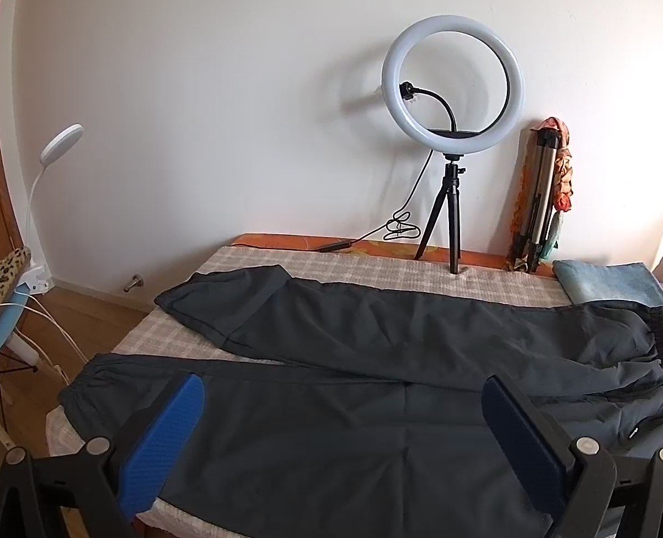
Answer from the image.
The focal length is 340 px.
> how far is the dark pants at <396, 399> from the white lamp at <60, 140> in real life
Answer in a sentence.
In the real scene, the white lamp at <60, 140> and the dark pants at <396, 399> are separated by 0.600 m, point to point.
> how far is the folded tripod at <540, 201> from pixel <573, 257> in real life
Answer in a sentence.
In the real scene, pixel <573, 257> and the folded tripod at <540, 201> are separated by 0.202 m, point to point.
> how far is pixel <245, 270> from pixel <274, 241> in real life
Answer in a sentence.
In the real scene, pixel <274, 241> and pixel <245, 270> are separated by 0.182 m, point to point.
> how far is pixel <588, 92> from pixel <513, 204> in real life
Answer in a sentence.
In the real scene, pixel <513, 204> and pixel <588, 92> are separated by 0.303 m, point to point.
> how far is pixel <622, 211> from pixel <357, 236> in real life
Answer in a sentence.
In the real scene, pixel <357, 236> and pixel <622, 211> are separated by 0.630 m, point to point.
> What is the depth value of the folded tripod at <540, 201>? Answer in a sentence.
The folded tripod at <540, 201> lies at roughly 0.547 m from the camera.
